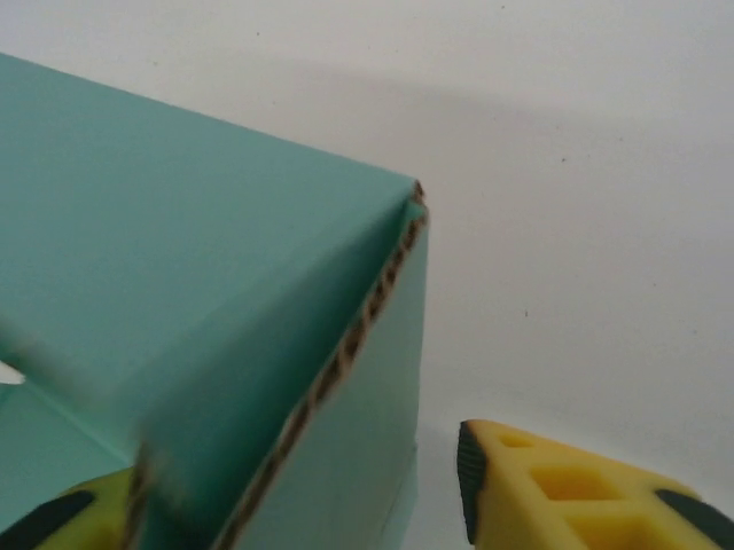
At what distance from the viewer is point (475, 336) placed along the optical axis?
0.664 feet

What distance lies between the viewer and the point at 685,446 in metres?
0.167

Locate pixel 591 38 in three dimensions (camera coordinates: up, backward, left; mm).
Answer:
(127, -239, -120)

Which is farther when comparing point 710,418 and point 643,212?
point 643,212

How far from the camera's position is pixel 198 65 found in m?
0.321

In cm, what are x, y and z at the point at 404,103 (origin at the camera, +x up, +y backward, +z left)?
(9.9, -25.8, -2.0)

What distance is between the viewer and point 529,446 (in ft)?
0.255

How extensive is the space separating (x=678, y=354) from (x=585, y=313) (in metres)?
0.037

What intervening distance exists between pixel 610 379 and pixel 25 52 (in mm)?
513

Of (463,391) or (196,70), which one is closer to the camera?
(463,391)

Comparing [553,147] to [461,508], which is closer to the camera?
[461,508]

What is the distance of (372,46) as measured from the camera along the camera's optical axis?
281mm

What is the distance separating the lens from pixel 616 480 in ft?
0.216

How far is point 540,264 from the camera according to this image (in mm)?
206

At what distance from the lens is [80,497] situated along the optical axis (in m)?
0.063

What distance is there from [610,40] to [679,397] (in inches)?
7.22

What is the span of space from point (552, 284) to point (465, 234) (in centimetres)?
4.7
